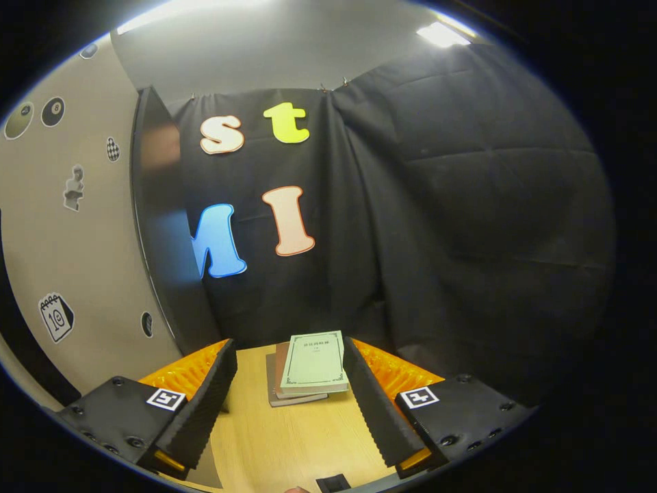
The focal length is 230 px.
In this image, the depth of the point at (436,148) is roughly 618mm.
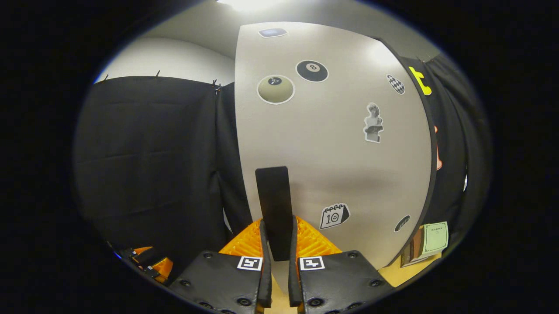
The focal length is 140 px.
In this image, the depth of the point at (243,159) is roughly 166mm.
